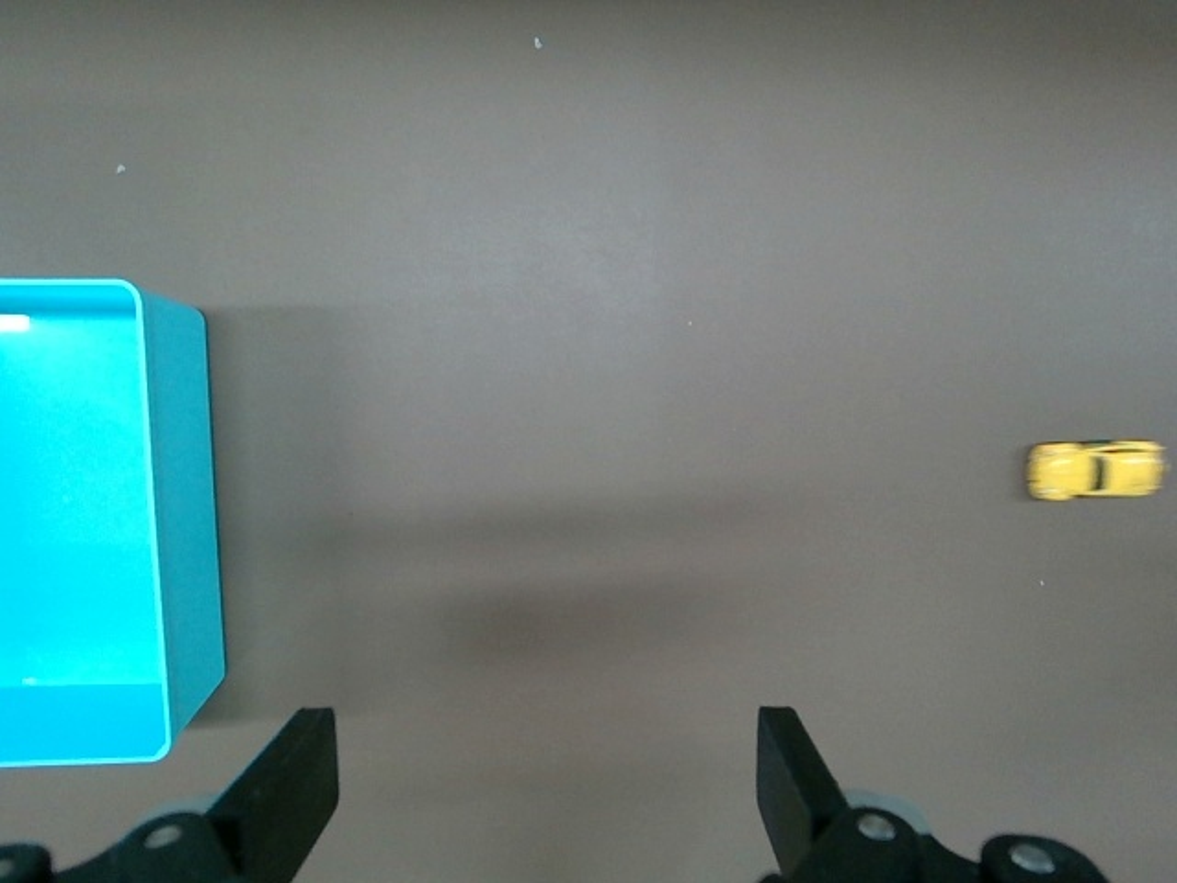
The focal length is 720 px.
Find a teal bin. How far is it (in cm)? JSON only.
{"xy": [113, 635], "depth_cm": 55.5}
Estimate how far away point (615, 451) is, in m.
0.559
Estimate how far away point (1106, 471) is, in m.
0.568
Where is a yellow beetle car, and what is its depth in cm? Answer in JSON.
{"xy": [1063, 470], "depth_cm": 56.9}
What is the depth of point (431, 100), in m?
0.515
